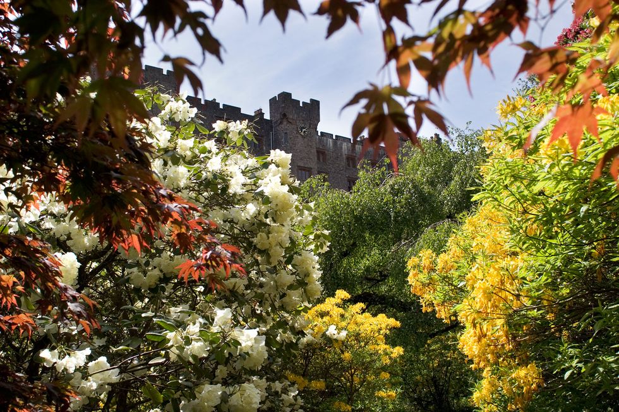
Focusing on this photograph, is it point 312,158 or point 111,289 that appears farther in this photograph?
point 312,158

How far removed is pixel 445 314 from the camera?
5.99 m

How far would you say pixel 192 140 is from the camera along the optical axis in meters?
4.84

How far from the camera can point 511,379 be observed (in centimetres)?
501

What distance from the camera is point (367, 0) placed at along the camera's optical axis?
125cm

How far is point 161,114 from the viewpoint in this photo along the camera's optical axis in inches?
212

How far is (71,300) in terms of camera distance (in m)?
2.90

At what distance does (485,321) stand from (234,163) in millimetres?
2438

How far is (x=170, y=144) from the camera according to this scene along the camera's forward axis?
5090mm

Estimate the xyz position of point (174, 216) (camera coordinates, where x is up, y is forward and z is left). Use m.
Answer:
(-0.05, 2.60, 0.59)

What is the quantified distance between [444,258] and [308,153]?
21.3 metres

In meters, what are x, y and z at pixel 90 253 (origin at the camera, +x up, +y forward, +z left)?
(-0.39, 4.77, 1.77)

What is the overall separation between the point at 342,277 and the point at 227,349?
937 centimetres

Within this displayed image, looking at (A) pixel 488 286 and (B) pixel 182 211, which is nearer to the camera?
(B) pixel 182 211

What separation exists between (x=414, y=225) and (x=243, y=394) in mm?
9928

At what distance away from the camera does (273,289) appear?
15.0 feet

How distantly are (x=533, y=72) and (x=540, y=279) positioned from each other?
331 cm

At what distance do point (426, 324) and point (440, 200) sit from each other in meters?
3.22

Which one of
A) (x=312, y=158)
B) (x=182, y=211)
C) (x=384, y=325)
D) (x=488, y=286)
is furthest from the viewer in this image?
(x=312, y=158)

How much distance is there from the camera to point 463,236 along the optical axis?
6.16m

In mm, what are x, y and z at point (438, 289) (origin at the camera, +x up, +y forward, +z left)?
(-861, 6094, -1335)

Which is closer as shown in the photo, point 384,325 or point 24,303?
point 24,303

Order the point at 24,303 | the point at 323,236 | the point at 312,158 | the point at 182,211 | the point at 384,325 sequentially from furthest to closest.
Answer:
the point at 312,158 > the point at 384,325 > the point at 323,236 > the point at 24,303 > the point at 182,211
